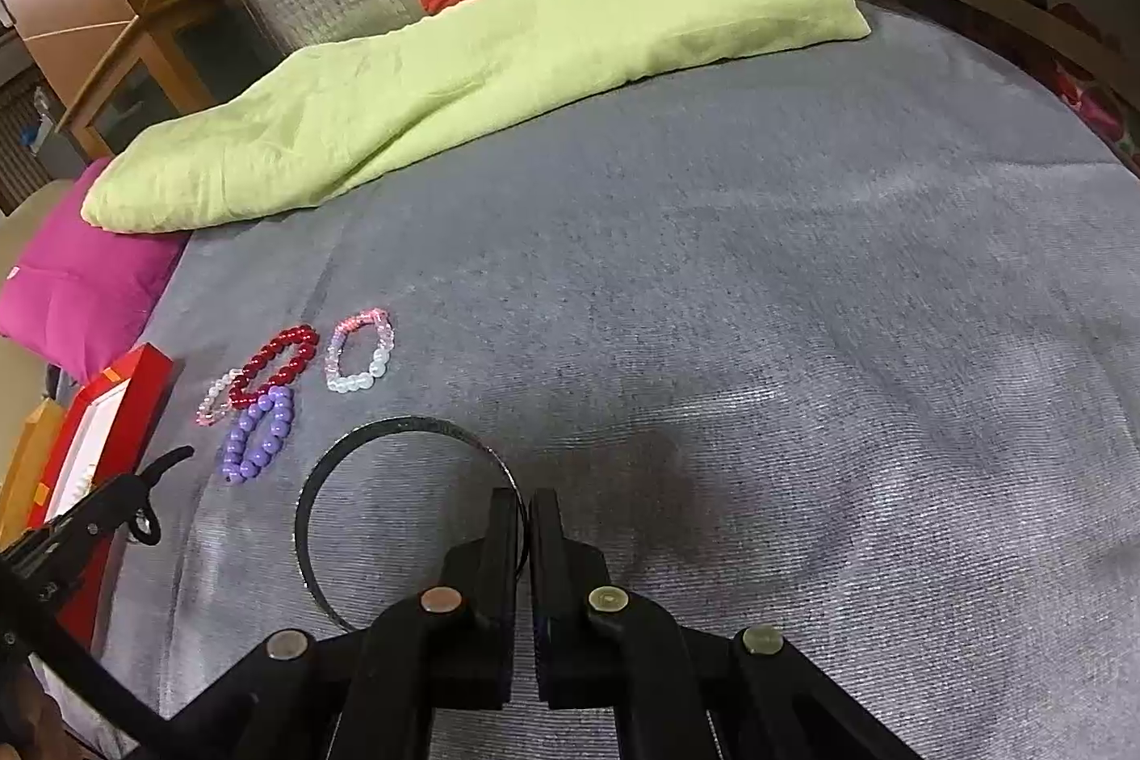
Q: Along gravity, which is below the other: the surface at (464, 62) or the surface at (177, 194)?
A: Of the surface at (464, 62) and the surface at (177, 194), the surface at (464, 62) is lower.
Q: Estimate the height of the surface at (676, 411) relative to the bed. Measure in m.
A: Relative to the bed, the height of the surface at (676, 411) is 0.000 metres.
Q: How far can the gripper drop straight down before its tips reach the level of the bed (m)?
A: To bring its tips level with the bed, the hand must descend 0.026 metres.
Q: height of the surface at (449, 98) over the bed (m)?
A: Measured up from the bed, the surface at (449, 98) is at 0.036 metres.
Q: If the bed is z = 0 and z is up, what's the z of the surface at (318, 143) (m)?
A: The surface at (318, 143) is 0.054 metres above the bed.
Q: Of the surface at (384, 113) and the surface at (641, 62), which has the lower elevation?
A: The one that's lower is the surface at (641, 62).
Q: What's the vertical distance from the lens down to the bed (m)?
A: The lens's height over the bed is 0.139 metres.
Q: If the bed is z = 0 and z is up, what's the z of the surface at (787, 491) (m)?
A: Relative to the bed, the height of the surface at (787, 491) is 0.000 metres.
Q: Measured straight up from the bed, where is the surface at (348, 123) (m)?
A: Measured up from the bed, the surface at (348, 123) is at 0.055 metres.
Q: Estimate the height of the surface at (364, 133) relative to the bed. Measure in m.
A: Relative to the bed, the height of the surface at (364, 133) is 0.042 metres.
